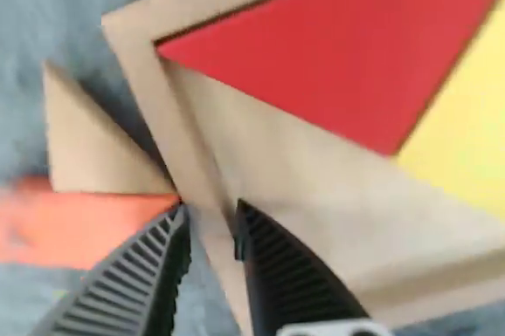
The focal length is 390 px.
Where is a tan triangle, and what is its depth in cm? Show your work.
Location: (86, 147)
Edge pixels: (52, 185), (115, 123)
Size in the image = sqrt((115 - 52)^2 + (185 - 123)^2) = 88 px
Real size: about 2.4 cm
Distance from the camera = focal length * real size / size in the image = 390 * 2.4 / 88 = 10.6 cm
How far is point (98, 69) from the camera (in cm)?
11.0
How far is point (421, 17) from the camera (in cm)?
9.7
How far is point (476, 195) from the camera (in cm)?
11.8
